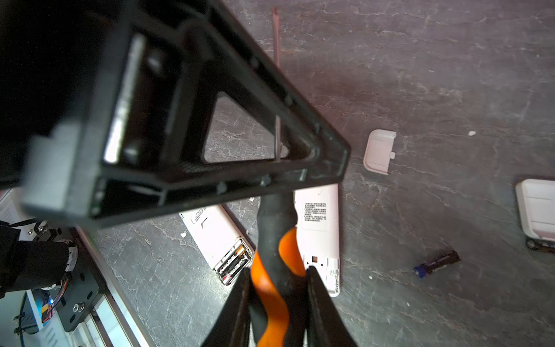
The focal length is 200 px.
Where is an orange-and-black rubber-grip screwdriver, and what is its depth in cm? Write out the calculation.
Position in the image: (278, 273)
Edge pixels: (251, 269), (304, 269)
Size in pixels = 304 - 251 = 53 px
Real size ≈ 2.1 cm
Depth = focal length * real size / size in pixels = 200 * 2.1 / 53 = 7.9 cm
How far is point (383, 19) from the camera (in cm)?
32.8
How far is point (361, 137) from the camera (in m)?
0.270
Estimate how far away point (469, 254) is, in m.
0.199
